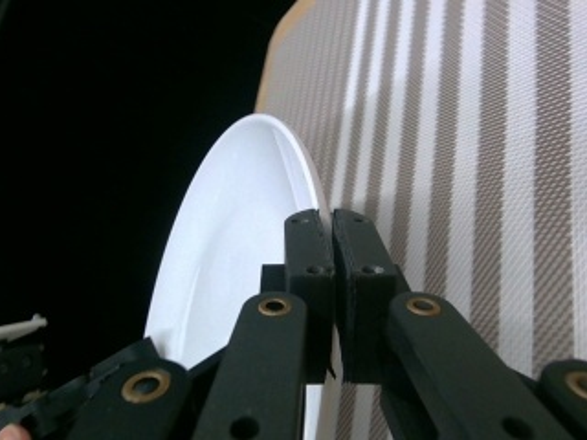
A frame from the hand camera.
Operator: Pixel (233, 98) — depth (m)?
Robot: around 1.055 m
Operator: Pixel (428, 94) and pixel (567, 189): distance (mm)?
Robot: around 88 mm
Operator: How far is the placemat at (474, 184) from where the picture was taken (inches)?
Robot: around 6.2 in
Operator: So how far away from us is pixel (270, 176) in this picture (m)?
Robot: around 0.189 m
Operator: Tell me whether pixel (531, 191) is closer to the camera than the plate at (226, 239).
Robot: yes
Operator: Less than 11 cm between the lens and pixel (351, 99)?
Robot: no
